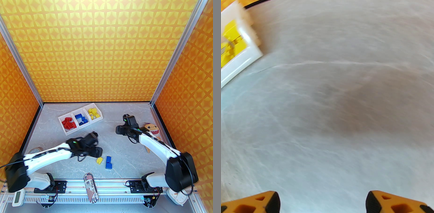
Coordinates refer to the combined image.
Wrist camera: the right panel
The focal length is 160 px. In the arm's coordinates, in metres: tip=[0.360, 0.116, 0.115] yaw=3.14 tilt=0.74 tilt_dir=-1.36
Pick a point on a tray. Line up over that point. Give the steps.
Tray: pixel (225, 74)
Where the gripper would land: (337, 173)
Gap right in the image ≈ -0.185 m
Gap up in the image ≈ 0.157 m
Image right, in the arm's axes = (cos(yaw), sin(yaw)) = (cos(3.14), sin(3.14)) = (-1.000, 0.002)
Image up, in the arm's axes = (-sin(yaw), cos(yaw)) = (-0.002, -1.000)
Move = gap right × image right + gap up × image up = -0.185 × (-1.000, 0.002) + 0.157 × (-0.002, -1.000) = (0.185, -0.157) m
New position = tip + move = (0.360, 0.116) + (0.185, -0.157) = (0.545, -0.041) m
Length of the move = √(0.185² + (-0.157)²) = 0.243 m
Lined up before moving (within 0.02 m)? 0.243 ≥ 0.02, so no
